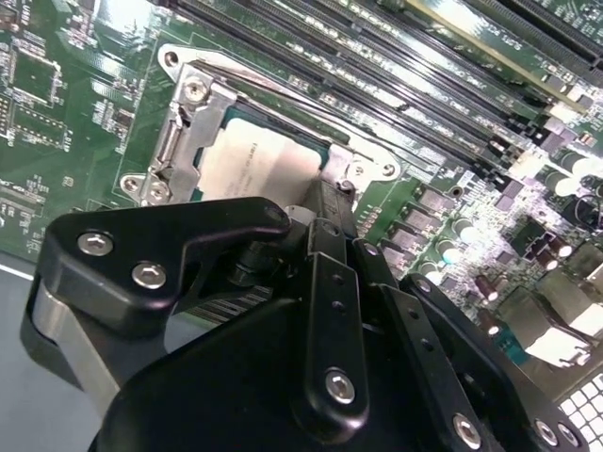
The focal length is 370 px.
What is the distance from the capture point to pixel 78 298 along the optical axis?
0.227 feet

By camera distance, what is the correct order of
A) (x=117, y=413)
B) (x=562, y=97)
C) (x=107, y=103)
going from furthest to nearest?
(x=107, y=103), (x=562, y=97), (x=117, y=413)

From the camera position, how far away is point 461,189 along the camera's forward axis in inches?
6.37

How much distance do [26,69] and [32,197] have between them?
0.056m

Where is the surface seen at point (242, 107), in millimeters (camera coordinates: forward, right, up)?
(141, -22, 44)

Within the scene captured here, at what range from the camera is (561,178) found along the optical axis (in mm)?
151

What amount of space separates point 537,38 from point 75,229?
151mm

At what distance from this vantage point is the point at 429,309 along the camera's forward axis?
11.1 cm

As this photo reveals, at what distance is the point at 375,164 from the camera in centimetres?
15.4

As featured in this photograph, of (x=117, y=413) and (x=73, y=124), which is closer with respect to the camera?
(x=117, y=413)

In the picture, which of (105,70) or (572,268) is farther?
(572,268)

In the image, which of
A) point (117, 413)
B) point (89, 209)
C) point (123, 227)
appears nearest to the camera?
point (117, 413)

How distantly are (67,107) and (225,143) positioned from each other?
66 mm

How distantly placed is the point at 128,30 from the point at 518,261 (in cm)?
19.5

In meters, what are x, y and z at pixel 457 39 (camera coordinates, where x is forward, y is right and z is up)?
(0.133, 0.057, 0.066)

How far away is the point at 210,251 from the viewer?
9.5cm

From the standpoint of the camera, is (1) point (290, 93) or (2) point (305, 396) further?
(1) point (290, 93)

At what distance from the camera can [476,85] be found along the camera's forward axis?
140mm

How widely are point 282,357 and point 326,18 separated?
0.114 metres

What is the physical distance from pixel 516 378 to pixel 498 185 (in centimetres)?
7.6

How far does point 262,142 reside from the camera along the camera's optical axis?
0.476 ft

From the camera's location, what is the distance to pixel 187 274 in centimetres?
9.6

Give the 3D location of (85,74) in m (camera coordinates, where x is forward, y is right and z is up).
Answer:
(0.142, -0.082, 0.057)
